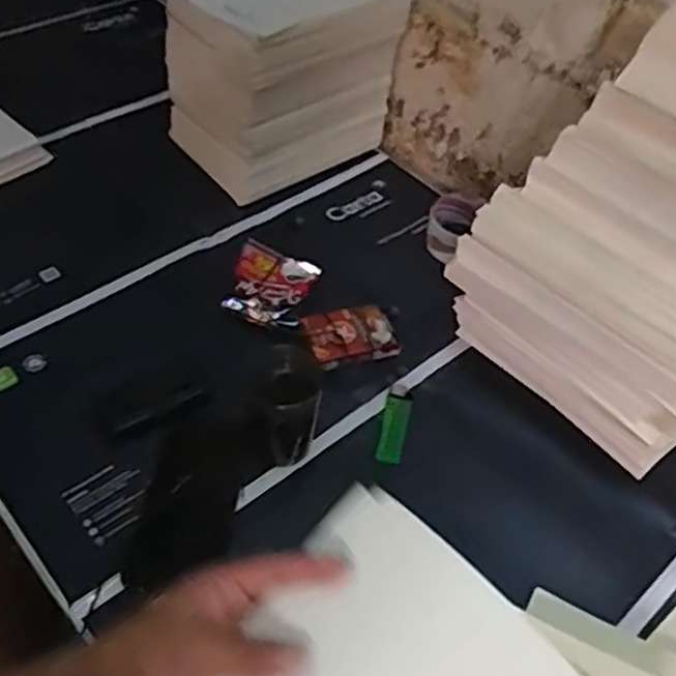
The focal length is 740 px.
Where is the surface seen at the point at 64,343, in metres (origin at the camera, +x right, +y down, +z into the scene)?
(-0.272, 0.005, 0.743)

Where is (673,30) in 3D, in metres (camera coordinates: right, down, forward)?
(0.242, -0.221, 0.527)

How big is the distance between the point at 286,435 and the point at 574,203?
31.4 cm

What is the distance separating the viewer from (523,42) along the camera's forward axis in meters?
0.758

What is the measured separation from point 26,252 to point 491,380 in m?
0.712

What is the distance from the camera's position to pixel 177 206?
1.116 metres

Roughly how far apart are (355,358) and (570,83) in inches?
13.88

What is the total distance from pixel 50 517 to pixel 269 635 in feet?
0.902

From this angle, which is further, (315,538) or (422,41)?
(422,41)

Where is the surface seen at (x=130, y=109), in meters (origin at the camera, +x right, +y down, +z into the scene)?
(-0.285, -0.316, 1.026)

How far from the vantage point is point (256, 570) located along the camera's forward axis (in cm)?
41.9

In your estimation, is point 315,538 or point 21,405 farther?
point 21,405

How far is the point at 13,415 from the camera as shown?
68.5 cm

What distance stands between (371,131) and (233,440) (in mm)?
481

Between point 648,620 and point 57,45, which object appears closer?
point 648,620

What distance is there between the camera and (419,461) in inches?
26.01

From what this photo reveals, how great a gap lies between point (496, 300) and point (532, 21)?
1.005 feet

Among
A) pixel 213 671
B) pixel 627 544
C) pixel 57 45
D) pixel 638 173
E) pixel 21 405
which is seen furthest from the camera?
pixel 57 45

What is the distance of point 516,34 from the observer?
30.07 inches

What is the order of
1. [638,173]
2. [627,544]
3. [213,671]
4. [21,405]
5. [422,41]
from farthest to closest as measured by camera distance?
[422,41]
[21,405]
[627,544]
[638,173]
[213,671]

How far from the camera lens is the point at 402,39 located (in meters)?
0.873

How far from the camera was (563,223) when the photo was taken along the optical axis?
60.4 centimetres

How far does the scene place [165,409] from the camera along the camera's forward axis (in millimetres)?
682
